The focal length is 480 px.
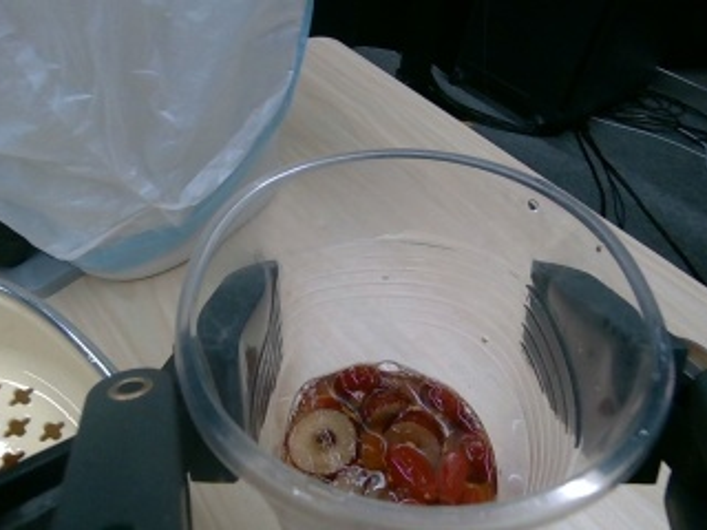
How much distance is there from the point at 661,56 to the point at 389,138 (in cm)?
190.5

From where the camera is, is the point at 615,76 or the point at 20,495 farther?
the point at 615,76

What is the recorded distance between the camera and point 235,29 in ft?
0.74

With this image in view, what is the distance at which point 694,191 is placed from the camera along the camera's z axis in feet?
5.09

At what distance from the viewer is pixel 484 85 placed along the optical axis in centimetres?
172.1

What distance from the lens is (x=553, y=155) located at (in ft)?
5.29

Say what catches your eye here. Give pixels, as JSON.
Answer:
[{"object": "clear plastic cup", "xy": [414, 274]}]

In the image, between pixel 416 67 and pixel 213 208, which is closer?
pixel 213 208

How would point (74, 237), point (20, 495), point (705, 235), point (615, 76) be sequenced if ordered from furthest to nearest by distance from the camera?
point (615, 76), point (705, 235), point (74, 237), point (20, 495)

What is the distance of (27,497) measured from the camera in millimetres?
64

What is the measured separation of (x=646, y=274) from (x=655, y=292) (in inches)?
0.68

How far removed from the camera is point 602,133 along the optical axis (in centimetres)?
174.3

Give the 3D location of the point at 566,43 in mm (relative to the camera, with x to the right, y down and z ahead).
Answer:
(660, -688, 1466)

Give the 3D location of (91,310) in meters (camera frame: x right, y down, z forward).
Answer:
(-0.166, 0.029, 0.306)

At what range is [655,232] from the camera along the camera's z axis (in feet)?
4.55

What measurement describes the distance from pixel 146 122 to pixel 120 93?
0.02m

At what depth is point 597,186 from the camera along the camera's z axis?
1513 mm

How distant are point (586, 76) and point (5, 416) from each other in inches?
68.03
